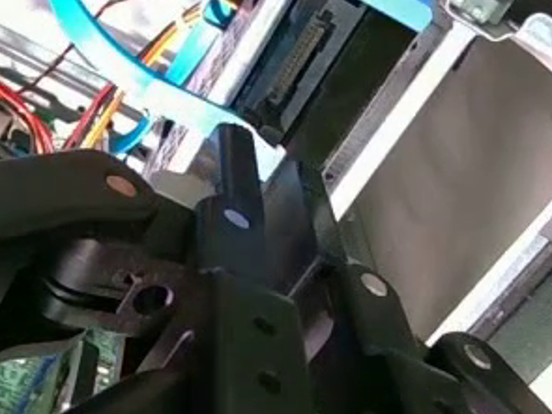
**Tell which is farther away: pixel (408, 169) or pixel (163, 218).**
pixel (408, 169)

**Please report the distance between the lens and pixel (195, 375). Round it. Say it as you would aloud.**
nine centimetres

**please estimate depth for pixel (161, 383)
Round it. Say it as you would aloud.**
nine centimetres

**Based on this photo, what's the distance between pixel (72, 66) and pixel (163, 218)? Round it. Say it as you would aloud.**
twenty-three centimetres

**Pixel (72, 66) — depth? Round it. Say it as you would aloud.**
thirty-two centimetres

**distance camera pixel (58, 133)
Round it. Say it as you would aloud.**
thirty-three centimetres

